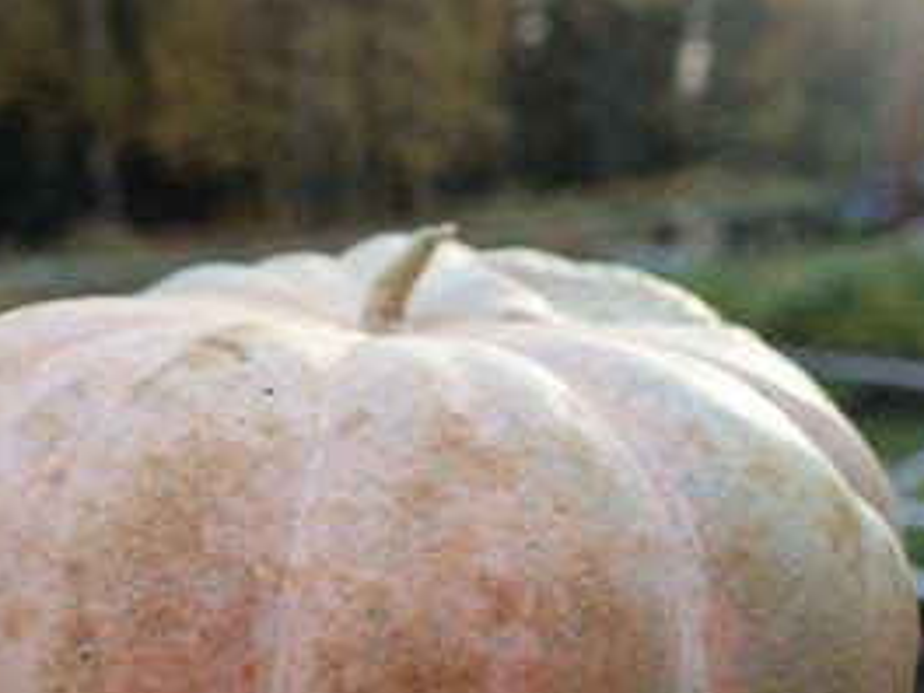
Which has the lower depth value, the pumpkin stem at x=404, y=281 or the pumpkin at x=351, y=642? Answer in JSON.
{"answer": "pumpkin"}

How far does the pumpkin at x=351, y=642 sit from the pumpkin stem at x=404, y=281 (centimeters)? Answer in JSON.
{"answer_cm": 17.0}

